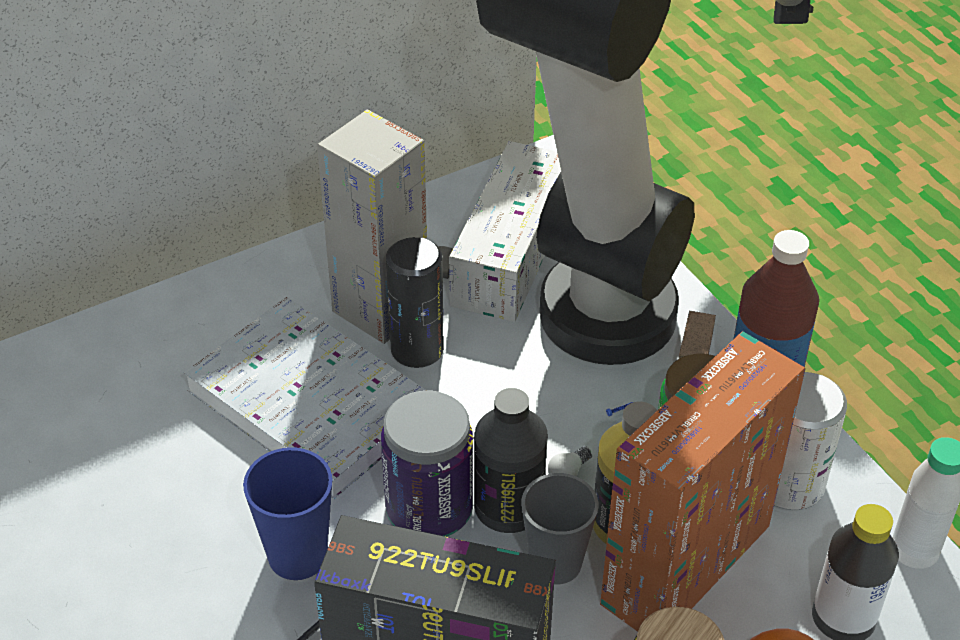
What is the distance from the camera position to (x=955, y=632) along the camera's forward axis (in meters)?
1.319

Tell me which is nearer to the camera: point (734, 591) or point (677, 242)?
point (734, 591)

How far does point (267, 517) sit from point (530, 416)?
0.780ft

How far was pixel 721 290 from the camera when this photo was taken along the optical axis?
104.33 inches

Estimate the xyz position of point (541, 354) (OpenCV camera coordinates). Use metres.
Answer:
(0.061, 0.034, 1.543)

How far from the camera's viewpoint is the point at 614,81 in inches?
48.66

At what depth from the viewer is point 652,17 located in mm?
1192

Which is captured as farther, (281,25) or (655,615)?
(281,25)

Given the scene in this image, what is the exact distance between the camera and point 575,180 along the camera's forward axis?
1.364 meters

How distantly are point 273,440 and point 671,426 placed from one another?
0.417 metres

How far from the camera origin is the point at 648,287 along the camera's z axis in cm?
146.2

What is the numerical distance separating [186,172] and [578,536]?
2.014 feet

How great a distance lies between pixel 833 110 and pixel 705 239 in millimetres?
467

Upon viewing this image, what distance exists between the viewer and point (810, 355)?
254.5 cm

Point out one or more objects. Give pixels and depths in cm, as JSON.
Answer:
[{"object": "book", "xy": [302, 389], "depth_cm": 147.3}]

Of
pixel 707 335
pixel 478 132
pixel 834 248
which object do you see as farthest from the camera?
pixel 834 248

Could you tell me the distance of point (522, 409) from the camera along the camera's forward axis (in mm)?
1302

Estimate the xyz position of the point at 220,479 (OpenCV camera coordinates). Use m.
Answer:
(-0.240, 0.148, 1.431)
